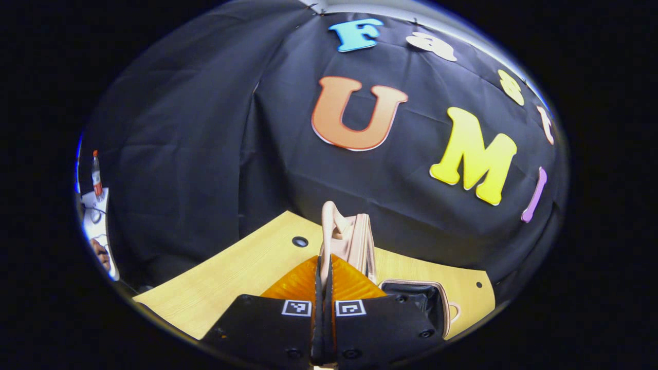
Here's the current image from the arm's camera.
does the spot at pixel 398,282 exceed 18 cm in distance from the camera yes
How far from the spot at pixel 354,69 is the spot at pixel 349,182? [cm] 47.0
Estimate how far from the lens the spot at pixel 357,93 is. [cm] 45.1
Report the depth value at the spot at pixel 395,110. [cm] 42.7
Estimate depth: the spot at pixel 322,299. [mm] 73
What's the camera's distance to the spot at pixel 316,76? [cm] 46.9
